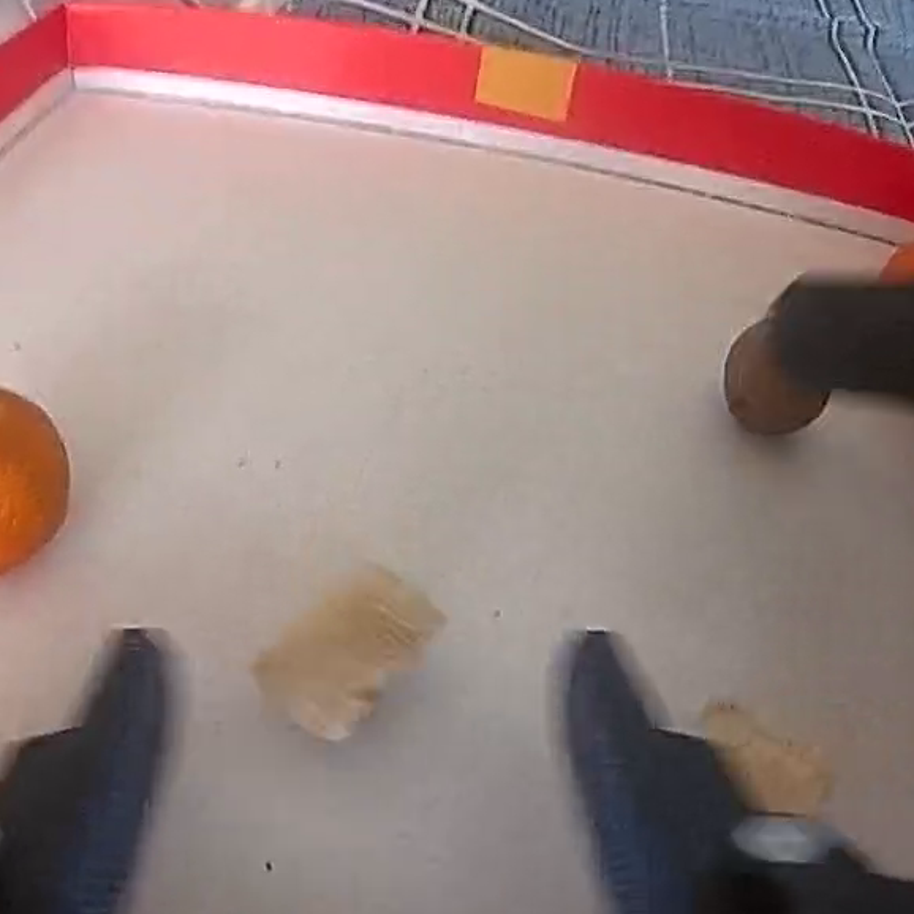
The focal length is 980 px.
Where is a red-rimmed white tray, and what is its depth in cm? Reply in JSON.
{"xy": [315, 75], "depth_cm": 25.0}
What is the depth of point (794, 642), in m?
0.146
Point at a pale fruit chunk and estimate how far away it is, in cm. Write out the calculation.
Location: (350, 652)
Edge pixels: (307, 611), (383, 687)
Size in pixels = √((383 - 307)² + (687 - 611)²) = 107 px
Actual size ≈ 1.4 cm
Distance from the camera = focal length × actual size / size in pixels = 980 × 1.4 / 107 = 12.8 cm
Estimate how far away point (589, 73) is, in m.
0.231
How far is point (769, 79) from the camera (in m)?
0.295
